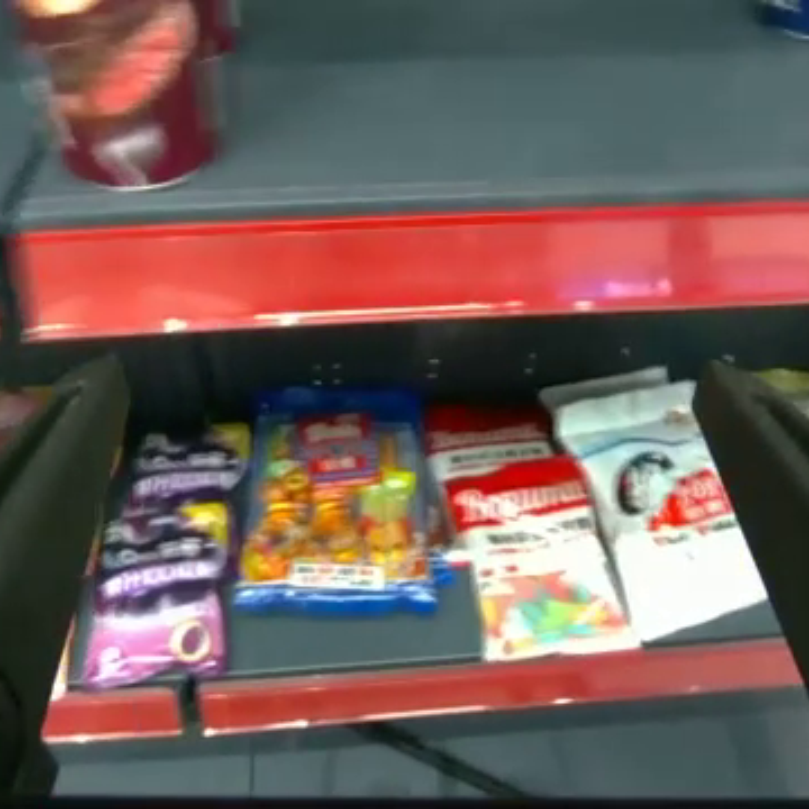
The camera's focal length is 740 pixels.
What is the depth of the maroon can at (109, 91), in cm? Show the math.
True size: about 5.8 cm
Edge pixels: (46, 99), (205, 79)
Size in the image = sqrt((205 - 46)^2 + (99 - 79)^2) = 160 px
Depth = focal length * true size / size in the image = 740 * 5.8 / 160 = 26.8 cm
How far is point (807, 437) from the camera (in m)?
0.10
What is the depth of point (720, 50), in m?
0.40
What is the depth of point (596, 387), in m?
0.74
